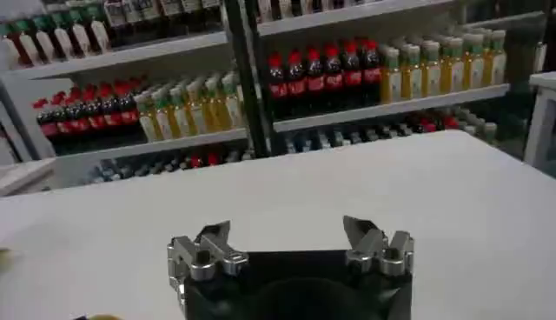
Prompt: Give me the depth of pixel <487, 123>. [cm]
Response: approx. 112.1 centimetres

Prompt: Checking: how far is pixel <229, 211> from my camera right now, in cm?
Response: approx. 47.1 centimetres

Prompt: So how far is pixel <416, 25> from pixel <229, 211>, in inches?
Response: approx. 49.4 inches

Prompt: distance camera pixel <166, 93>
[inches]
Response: approx. 45.4 inches

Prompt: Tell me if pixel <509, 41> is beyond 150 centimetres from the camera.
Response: no

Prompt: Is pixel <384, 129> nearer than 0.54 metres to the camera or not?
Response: no

